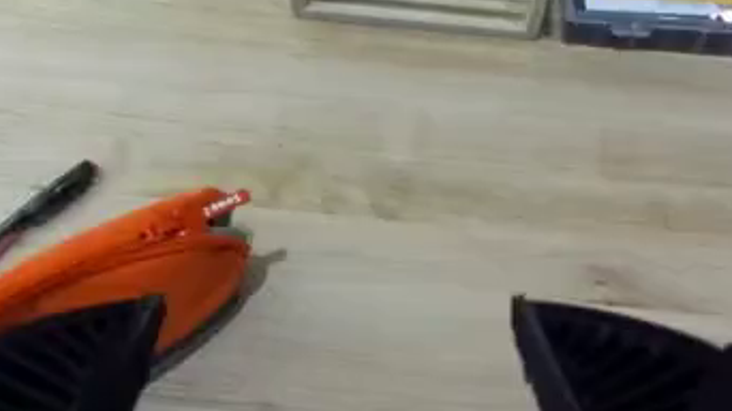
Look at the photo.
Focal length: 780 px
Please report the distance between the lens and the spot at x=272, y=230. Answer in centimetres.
Roughly 51 centimetres
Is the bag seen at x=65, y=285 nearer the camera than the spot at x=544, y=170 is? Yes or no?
Yes
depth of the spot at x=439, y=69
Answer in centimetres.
Roughly 58 centimetres
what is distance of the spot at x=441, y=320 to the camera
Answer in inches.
Roughly 19 inches
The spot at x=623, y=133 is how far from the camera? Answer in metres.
Roughly 0.55 metres
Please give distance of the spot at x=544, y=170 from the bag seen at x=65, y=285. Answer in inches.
Roughly 12 inches
